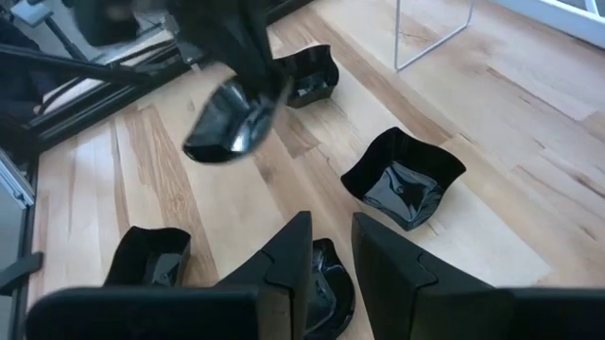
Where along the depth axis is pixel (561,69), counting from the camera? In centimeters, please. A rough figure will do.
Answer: 34 centimeters
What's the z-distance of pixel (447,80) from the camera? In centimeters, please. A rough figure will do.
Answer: 37 centimeters
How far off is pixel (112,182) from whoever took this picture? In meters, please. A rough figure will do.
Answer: 0.43 meters
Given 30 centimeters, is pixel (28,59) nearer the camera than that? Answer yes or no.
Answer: no
